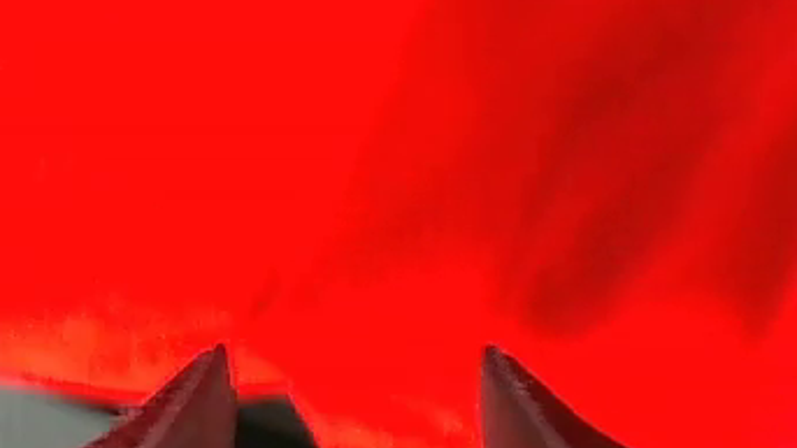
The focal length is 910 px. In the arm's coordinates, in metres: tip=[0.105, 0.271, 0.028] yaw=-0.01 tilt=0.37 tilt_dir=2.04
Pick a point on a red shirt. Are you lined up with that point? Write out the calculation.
Red shirt: pixel (321, 38)
Going straight down, the gripper lands at: (364, 338)
Offset right in the picture ≈ -0.007 m
Offset up in the picture ≈ 0.052 m
Picture right, in the arm's axes = (cos(yaw), sin(yaw)) = (cos(-0.01), sin(-0.01)) = (1.000, -0.010)
Picture up, in the arm's axes = (-sin(yaw), cos(yaw)) = (0.010, 1.000)
Move = offset right * picture right + offset up * picture up = -0.007 * (1.000, -0.010) + 0.052 * (0.010, 1.000) = (-0.006, 0.052) m
Target = tip + move = (0.105, 0.271) + (-0.006, 0.052) = (0.099, 0.323) m
Distance to move = sqrt((-0.006)^2 + 0.052^2) = 0.052 m
Lined up (within 0.02 m)? 0.052 >= 0.02, so no
